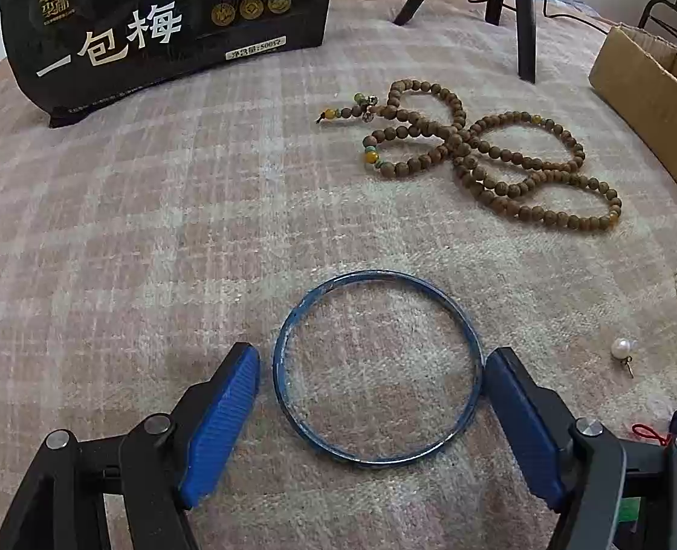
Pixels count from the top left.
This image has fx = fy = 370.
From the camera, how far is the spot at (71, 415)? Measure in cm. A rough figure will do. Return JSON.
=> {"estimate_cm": 11}
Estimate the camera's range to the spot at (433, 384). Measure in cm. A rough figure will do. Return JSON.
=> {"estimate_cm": 12}
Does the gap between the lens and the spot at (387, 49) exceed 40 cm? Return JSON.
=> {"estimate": false}
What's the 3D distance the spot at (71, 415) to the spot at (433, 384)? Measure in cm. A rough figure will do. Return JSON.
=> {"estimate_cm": 13}
